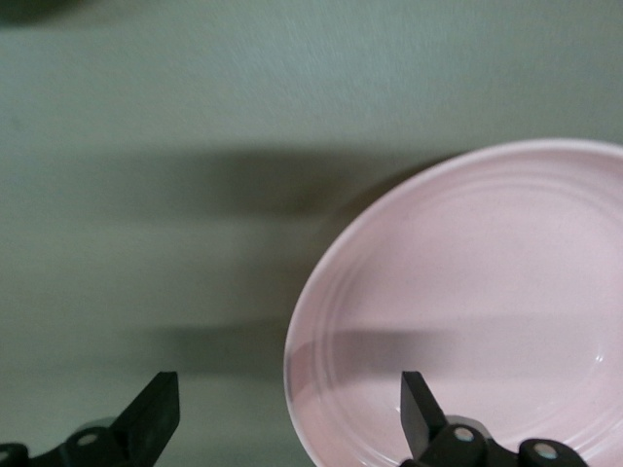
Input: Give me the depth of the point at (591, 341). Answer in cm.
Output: 18.0 cm, roughly.
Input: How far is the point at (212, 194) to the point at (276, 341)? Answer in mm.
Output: Roughly 78 mm in a straight line.
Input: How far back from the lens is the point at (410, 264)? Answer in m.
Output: Maybe 0.167 m.
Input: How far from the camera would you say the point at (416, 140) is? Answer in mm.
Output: Depth: 156 mm.
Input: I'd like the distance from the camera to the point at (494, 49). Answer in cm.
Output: About 14.5 cm.
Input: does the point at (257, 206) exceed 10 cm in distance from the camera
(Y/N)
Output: Y
